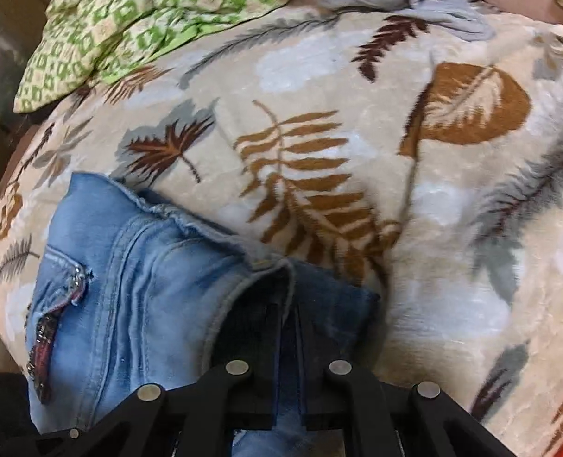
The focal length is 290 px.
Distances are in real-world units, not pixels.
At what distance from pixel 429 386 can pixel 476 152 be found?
0.171 metres

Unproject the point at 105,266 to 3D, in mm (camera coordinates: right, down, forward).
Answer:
(-99, 20, 138)

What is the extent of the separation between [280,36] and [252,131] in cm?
15.4

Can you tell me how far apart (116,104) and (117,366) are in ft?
1.218

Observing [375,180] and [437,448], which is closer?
[437,448]

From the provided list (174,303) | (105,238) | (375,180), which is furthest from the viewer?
(375,180)

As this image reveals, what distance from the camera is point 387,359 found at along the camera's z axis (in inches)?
4.01

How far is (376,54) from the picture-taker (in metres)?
0.228

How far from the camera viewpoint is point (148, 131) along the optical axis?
0.283 meters

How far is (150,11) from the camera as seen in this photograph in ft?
1.127

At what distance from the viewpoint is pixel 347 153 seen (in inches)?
7.81

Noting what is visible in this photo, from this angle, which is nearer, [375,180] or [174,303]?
[174,303]

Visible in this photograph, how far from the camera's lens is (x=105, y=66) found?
384mm

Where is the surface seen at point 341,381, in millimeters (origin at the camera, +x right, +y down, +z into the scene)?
(16, 41, 68)

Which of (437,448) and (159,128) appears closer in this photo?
(437,448)

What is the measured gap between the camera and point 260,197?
0.205 m

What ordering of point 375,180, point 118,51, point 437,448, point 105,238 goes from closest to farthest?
point 437,448
point 105,238
point 375,180
point 118,51

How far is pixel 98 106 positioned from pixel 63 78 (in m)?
0.189

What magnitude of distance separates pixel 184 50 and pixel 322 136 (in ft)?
0.962

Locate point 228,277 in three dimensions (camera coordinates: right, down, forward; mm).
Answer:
(-22, 20, 117)

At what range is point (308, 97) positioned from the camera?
232mm

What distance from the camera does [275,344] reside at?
87mm

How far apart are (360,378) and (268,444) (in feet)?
0.281
